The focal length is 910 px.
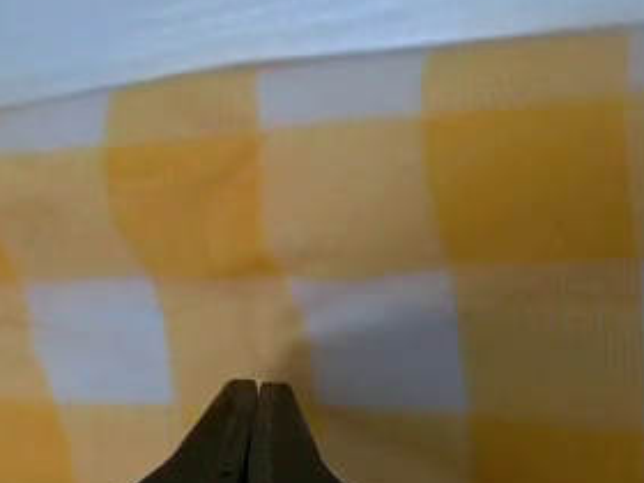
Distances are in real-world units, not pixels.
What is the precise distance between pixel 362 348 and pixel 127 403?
0.046 metres

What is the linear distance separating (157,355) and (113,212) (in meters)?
0.026

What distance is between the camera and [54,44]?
0.495 ft

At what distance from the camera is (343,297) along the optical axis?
139mm

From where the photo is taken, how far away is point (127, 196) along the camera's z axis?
0.144 m

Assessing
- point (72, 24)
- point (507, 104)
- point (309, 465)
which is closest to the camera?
point (309, 465)

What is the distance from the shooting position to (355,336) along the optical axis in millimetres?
141

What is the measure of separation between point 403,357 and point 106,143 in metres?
0.058

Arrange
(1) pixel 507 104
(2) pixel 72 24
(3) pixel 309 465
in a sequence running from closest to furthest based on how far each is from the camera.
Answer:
(3) pixel 309 465 → (1) pixel 507 104 → (2) pixel 72 24

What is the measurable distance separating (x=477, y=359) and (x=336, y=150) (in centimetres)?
3.7

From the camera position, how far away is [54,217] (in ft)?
0.490

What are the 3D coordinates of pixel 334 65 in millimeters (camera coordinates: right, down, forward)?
(2, -25, 133)

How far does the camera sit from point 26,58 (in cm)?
15.3

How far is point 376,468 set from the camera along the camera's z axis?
0.147 meters

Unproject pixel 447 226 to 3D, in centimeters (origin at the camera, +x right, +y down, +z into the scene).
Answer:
(1.8, -0.2, 12.8)

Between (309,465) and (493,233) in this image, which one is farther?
(493,233)

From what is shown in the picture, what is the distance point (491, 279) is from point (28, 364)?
8.6cm

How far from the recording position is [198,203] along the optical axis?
141mm

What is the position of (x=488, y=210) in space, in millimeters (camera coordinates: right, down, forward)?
(23, -4, 125)

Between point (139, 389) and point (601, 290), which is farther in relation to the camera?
point (139, 389)

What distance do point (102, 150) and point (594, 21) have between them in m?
0.076

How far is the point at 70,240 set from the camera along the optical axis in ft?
0.493

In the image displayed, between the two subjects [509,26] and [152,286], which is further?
[152,286]
